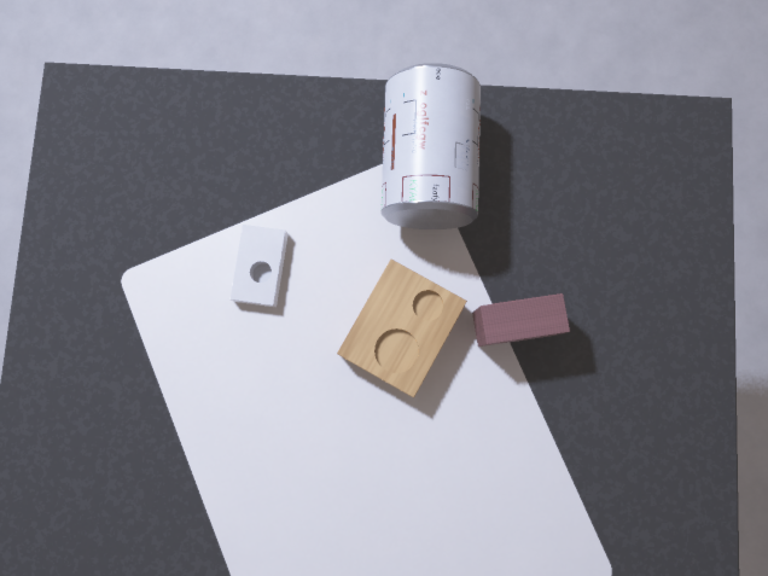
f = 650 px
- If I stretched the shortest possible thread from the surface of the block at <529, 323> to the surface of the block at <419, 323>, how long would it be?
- roughly 0.9 centimetres
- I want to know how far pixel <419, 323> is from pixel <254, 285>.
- roughly 13.4 centimetres
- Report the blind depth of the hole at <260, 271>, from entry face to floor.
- roughly 1.2 centimetres
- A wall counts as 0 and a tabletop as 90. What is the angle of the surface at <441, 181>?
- roughly 80 degrees
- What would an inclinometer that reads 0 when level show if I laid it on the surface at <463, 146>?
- roughly 37 degrees
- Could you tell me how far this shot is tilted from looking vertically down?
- roughly 8 degrees
